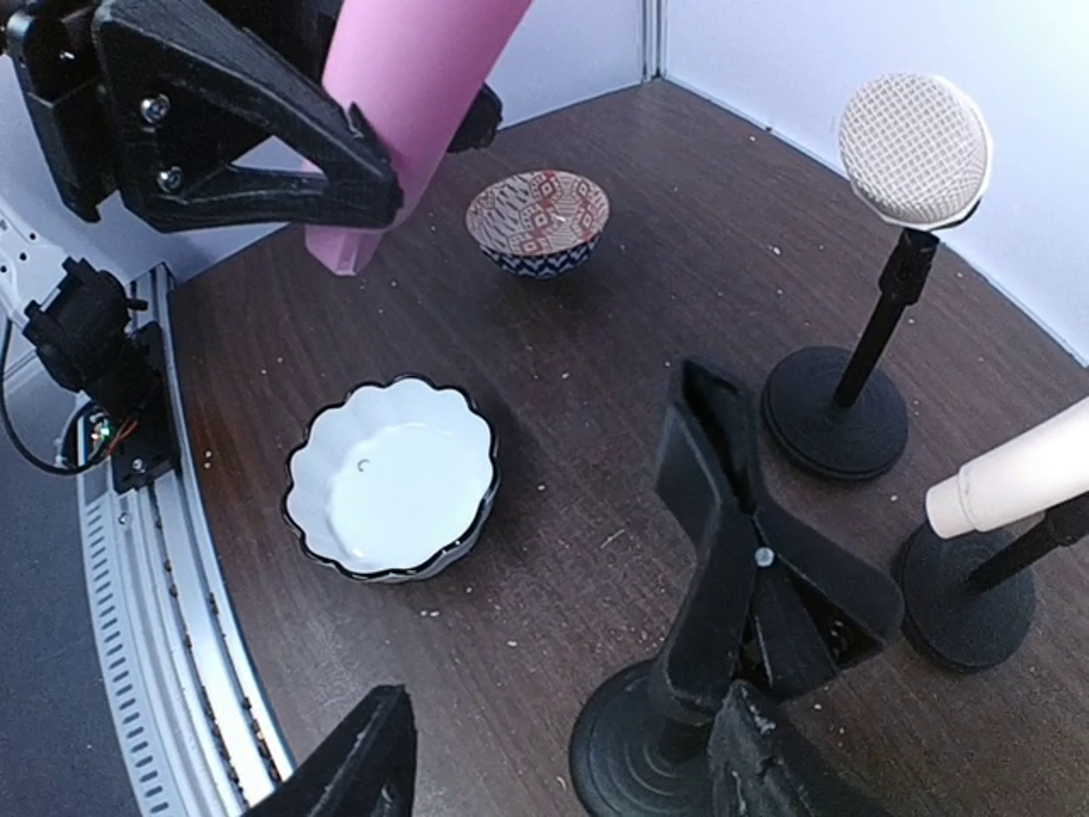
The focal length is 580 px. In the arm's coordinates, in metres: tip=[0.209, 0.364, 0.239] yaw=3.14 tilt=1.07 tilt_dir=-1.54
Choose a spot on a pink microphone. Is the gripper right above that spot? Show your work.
Pink microphone: at (410, 60)
Spot straight below the gripper: (590, 758)
Offset right in the image ≈ -0.019 m
Offset up in the image ≈ 0.089 m
Image right, in the arm's axes = (cos(yaw), sin(yaw)) = (cos(3.14), sin(3.14)) = (-1.000, 0.002)
Image up, in the arm's axes = (-sin(yaw), cos(yaw)) = (-0.002, -1.000)
Move = offset right × image right + offset up × image up = -0.019 × (-1.000, 0.002) + 0.089 × (-0.002, -1.000) = (0.019, -0.089) m
Target = tip + move = (0.209, 0.364) + (0.019, -0.089) = (0.228, 0.275) m
Length of the move = √(0.019² + (-0.089)²) = 0.091 m
Lined up (within 0.02 m)? 0.091 ≥ 0.02, so no
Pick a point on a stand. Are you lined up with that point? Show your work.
Stand: at (834, 409)
Spot straight below the gripper: (590, 758)
Offset right in the image ≈ 0.179 m
Offset up in the image ≈ 0.205 m
Image right, in the arm's axes = (cos(yaw), sin(yaw)) = (cos(3.14), sin(3.14)) = (-1.000, 0.002)
Image up, in the arm's axes = (-sin(yaw), cos(yaw)) = (-0.002, -1.000)
Move = offset right × image right + offset up × image up = 0.179 × (-1.000, 0.002) + 0.205 × (-0.002, -1.000) = (-0.179, -0.205) m
Target = tip + move = (0.209, 0.364) + (-0.179, -0.205) = (0.030, 0.159) m
Length of the move = √((-0.179)² + (-0.205)²) = 0.272 m
Lined up (within 0.02 m)? 0.272 ≥ 0.02, so no
